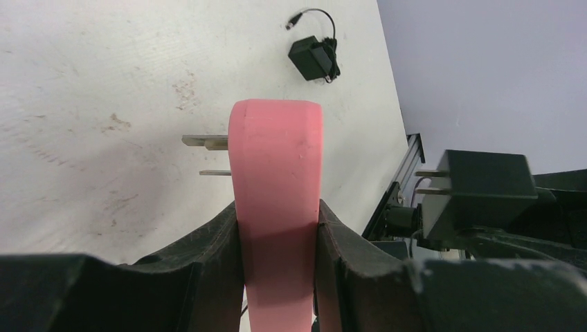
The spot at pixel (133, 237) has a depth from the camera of 9 in.
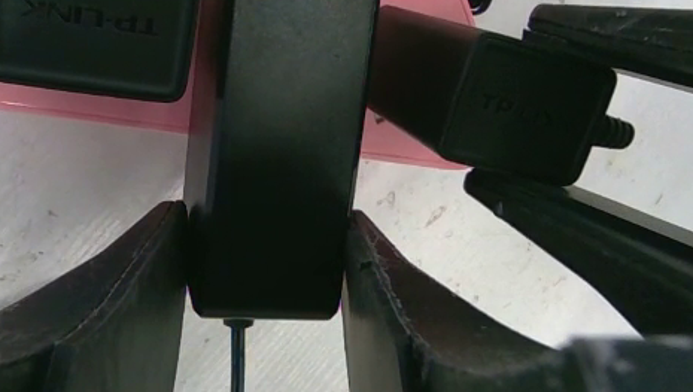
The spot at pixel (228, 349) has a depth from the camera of 9 in.
